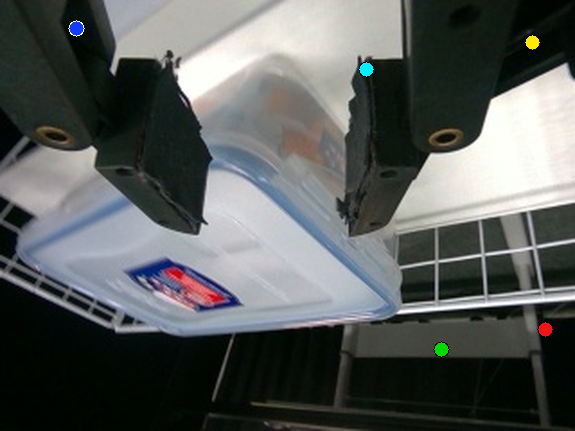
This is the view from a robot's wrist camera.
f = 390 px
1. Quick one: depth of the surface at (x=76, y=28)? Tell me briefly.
Close to 0.064 meters.
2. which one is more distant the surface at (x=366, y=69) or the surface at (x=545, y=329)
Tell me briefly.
It would be the surface at (x=545, y=329).
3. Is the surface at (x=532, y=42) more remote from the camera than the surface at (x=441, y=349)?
no
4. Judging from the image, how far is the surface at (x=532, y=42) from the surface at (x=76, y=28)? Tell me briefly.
They're about 0.073 meters apart.
